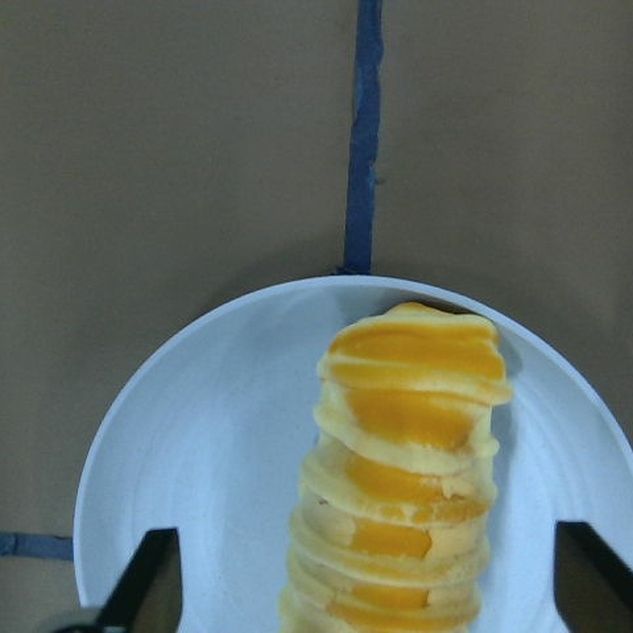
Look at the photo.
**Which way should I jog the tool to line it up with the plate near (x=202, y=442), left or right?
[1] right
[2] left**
[2] left

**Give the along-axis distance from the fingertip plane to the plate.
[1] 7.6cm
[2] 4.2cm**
[1] 7.6cm

